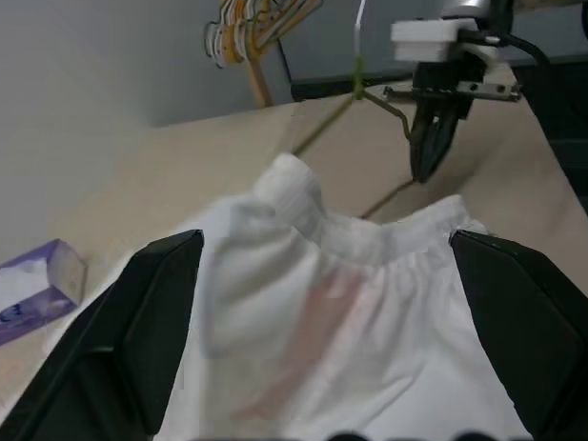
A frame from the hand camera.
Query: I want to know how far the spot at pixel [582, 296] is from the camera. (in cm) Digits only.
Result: 6.8
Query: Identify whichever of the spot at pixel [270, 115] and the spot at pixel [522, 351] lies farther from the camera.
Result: spot at pixel [270, 115]
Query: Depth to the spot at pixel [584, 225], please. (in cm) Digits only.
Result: 33.2
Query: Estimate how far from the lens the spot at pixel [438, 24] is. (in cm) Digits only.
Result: 28.6
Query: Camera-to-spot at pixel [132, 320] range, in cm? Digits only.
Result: 6.3
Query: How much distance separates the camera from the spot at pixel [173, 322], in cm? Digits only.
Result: 7.9
